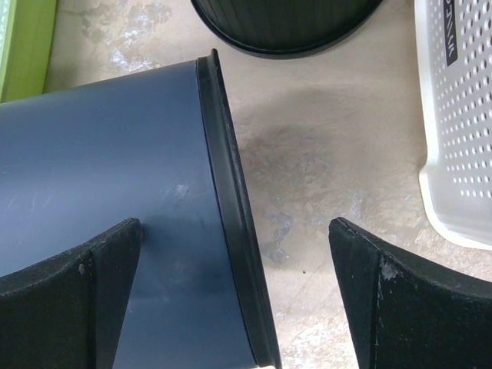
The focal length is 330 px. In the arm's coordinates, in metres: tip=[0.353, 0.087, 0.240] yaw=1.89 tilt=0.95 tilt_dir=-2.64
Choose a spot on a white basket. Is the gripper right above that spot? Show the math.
White basket: pixel (489, 174)
Going straight down, the gripper lands at: (235, 224)
Offset right in the picture ≈ 0.147 m
Offset up in the picture ≈ 0.026 m
Picture right, in the arm's axes = (cos(yaw), sin(yaw)) = (cos(1.89), sin(1.89)) = (-0.314, 0.949)
Picture up, in the arm's axes = (-sin(yaw), cos(yaw)) = (-0.949, -0.314)
Move = offset right × picture right + offset up × picture up = 0.147 × (-0.314, 0.949) + 0.026 × (-0.949, -0.314) = (-0.071, 0.131) m
Target = tip + move = (0.353, 0.087) + (-0.071, 0.131) = (0.282, 0.218) m
Distance to move = √((-0.071)² + 0.131²) = 0.149 m
Lined up (within 0.02 m)? 0.149 ≥ 0.02, so no
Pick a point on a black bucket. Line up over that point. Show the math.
Black bucket: pixel (43, 167)
Going straight down, the gripper lands at: (235, 224)
Offset right in the picture ≈ -0.081 m
Offset up in the picture ≈ 0.026 m
Picture right, in the arm's axes = (cos(yaw), sin(yaw)) = (cos(1.89), sin(1.89)) = (-0.314, 0.949)
Picture up, in the arm's axes = (-sin(yaw), cos(yaw)) = (-0.949, -0.314)
Move = offset right × picture right + offset up × picture up = -0.081 × (-0.314, 0.949) + 0.026 × (-0.949, -0.314) = (0.001, -0.085) m
Target = tip + move = (0.353, 0.087) + (0.001, -0.085) = (0.354, 0.002) m
Distance to move = √(0.001² + (-0.085)²) = 0.085 m
Already lined up (within 0.02 m)? 0.085 ≥ 0.02, so no
